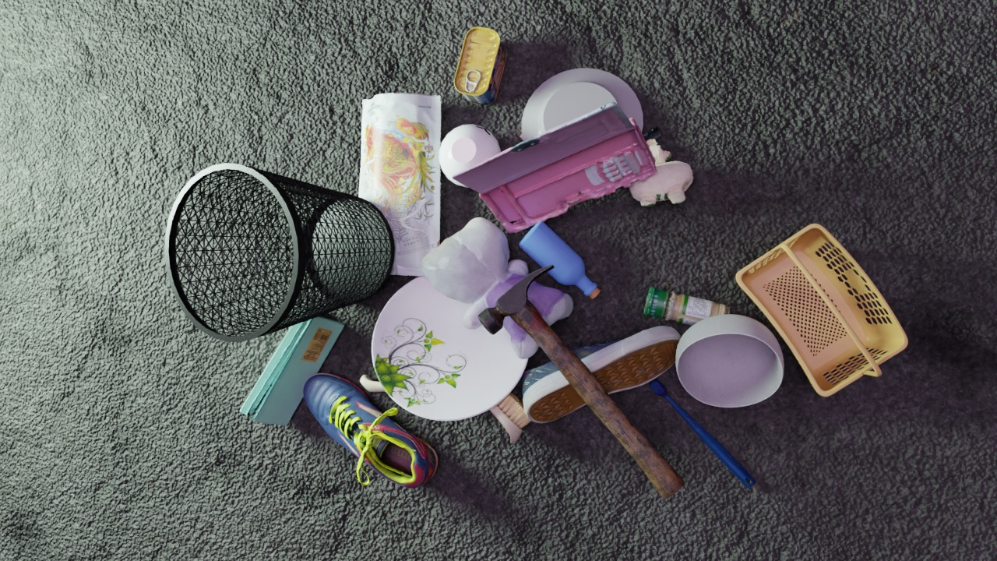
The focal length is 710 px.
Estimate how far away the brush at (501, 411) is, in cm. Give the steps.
Edges: (361, 375), (522, 432)
Actual size across the view: about 24.8 cm
Size in the image = sqrt((522 - 361)^2 + (432 - 375)^2) = 171 px
Distance from the camera = focal length * actual size / size in the image = 710 * 24.8 / 171 = 103.0 cm
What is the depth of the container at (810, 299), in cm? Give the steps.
Edges: (779, 244), (877, 376)
Actual size across the view: about 20.2 cm
Size in the image = sqrt((877 - 779)^2 + (376 - 244)^2) = 164 px
Distance from the camera = focal length * actual size / size in the image = 710 * 20.2 / 164 = 87.5 cm
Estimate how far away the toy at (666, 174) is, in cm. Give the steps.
Edges: (665, 150), (644, 206)
Actual size across the view: about 8.3 cm
Size in the image = sqrt((665 - 644)^2 + (206 - 150)^2) = 60 px
Distance from the camera = focal length * actual size / size in the image = 710 * 8.3 / 60 = 98.2 cm
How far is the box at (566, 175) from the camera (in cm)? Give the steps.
Edges: (482, 200), (642, 133)
Actual size across the view: about 23.0 cm
Size in the image = sqrt((642 - 482)^2 + (200 - 133)^2) = 173 px
Distance from the camera = focal length * actual size / size in the image = 710 * 23.0 / 173 = 94.4 cm
